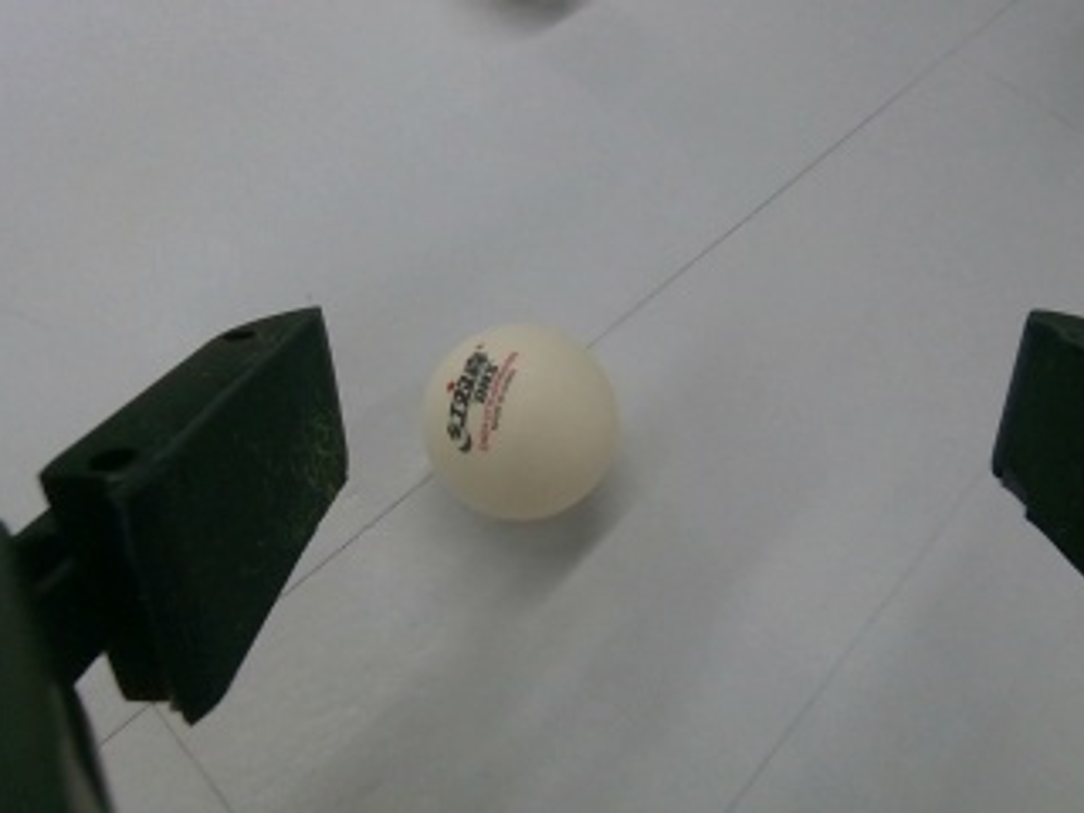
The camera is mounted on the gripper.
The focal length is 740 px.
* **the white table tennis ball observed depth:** 5.3 inches
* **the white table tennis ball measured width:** 1.5 inches
